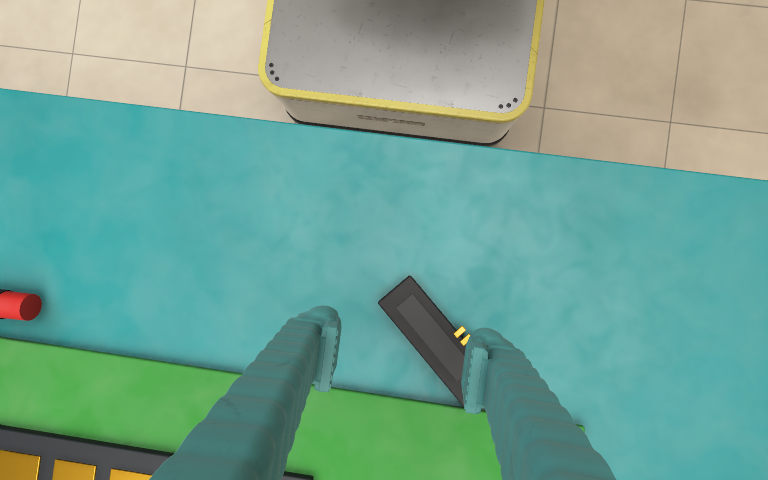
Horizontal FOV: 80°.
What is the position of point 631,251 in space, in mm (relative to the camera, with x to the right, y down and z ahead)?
(196, 9, 364)

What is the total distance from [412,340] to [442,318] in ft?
0.097

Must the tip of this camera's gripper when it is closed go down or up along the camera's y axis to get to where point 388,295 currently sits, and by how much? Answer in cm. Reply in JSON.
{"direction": "up", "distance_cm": 3.0}

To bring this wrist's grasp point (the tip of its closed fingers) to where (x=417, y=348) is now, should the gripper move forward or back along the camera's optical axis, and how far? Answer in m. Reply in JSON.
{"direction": "forward", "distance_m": 0.067}

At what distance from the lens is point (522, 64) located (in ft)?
2.746

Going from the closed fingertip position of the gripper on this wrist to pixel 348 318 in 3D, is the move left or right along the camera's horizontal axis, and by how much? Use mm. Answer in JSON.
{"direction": "left", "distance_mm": 40}

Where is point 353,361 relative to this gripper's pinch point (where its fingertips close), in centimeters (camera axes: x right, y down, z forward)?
(-3.6, 2.5, 8.0)

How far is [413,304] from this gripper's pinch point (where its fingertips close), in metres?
0.075

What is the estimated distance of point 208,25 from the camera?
1160mm

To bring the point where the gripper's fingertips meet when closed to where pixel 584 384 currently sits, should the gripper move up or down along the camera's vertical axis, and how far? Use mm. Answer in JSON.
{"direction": "down", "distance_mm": 40}

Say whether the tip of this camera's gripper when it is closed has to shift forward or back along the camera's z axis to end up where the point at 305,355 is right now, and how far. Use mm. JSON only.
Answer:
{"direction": "back", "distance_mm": 83}

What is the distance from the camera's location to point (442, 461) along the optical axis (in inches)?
14.20

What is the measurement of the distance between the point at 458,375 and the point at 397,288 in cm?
8.3

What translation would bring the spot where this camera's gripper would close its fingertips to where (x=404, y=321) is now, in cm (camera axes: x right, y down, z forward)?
(0.5, -1.0, 7.0)

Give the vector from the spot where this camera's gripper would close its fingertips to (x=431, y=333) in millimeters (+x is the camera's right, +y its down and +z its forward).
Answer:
(27, 0, 68)

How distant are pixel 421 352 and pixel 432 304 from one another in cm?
3.9

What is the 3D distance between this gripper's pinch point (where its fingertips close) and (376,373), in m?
0.088

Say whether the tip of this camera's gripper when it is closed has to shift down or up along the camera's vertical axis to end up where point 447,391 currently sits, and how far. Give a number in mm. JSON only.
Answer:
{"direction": "down", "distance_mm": 48}

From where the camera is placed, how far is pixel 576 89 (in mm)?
1107

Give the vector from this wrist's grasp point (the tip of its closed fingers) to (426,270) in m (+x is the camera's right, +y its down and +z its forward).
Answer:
(0.024, -0.050, 0.079)
